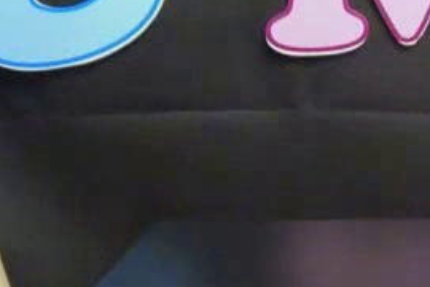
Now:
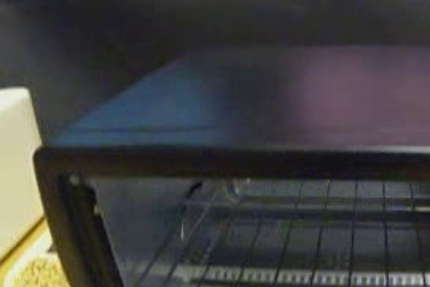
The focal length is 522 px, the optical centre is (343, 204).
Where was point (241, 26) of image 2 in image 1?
[219, 156]
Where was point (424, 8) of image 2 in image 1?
[418, 132]
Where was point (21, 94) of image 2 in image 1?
out of view
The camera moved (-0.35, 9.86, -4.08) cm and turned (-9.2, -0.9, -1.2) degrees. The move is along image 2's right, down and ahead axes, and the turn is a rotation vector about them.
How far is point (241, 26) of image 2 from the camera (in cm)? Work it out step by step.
Match in image 1: (219, 156)
Lens distortion: too large to triangulate
Estimated depth: about 62.3 cm
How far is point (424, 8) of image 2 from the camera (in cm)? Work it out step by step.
Match in image 1: (418, 132)
Lens distortion: too large to triangulate
Estimated depth: about 63.8 cm
